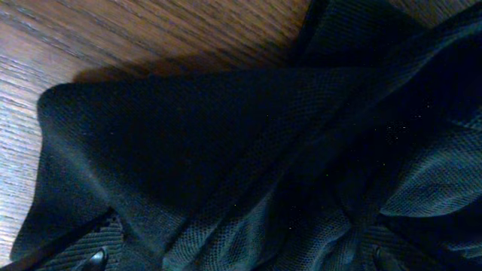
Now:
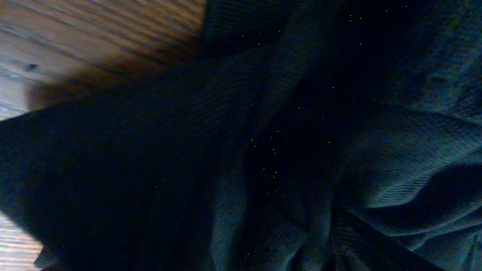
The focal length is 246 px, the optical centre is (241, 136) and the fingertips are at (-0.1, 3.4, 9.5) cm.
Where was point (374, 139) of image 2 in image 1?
[447, 158]
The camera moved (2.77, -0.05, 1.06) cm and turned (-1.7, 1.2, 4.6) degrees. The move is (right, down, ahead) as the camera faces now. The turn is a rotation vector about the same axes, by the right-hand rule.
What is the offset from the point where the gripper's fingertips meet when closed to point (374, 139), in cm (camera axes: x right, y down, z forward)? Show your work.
Match in image 1: (447, 158)
Lens distortion: small
With the camera's turn undone = (447, 158) rotated by (1.7, -1.2, -4.6) degrees = (439, 134)
Disparity in x = 439 - 374 = 65 px
Pixels from centre = 439 - 241 = 198 px
Depth = (focal length · move right - pixels from centre · move ahead) / disparity = (246 · 2.77 - 198 · 1.06) / 65 = (681.42 - 209.88) / 65 = 471.54 / 65 = 7.3 cm
Right of the camera = (x - centre x) · depth / focal length = (374 - 241) · 7.3 / 246 = 3.9 cm
Down from the camera = (y - centre y) · depth / focal length = (139 - 136) · 7.3 / 246 = 0.1 cm
Offset = (right, down, depth) - fingertips = (3.9, 0.1, 7.3) - (-0.1, 3.4, 9.5) = (4.0, -3.3, -2.2) cm
Would the fingertips close on that exact spot? no
